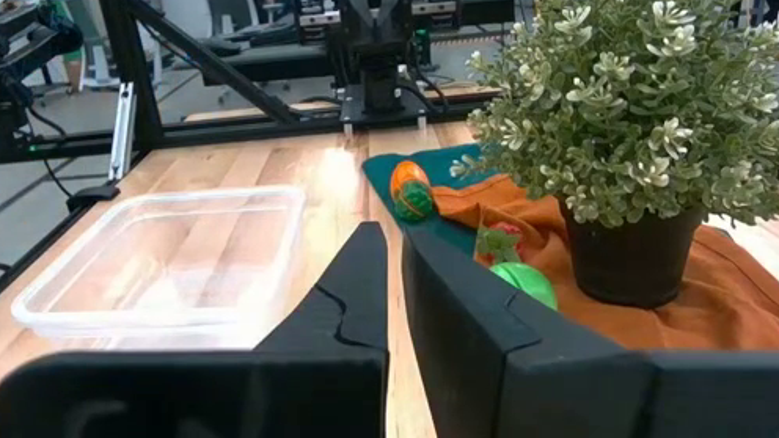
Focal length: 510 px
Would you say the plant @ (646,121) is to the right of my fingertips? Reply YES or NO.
YES
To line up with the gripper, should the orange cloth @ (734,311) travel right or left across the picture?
left
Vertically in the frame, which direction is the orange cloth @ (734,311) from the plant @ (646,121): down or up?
down
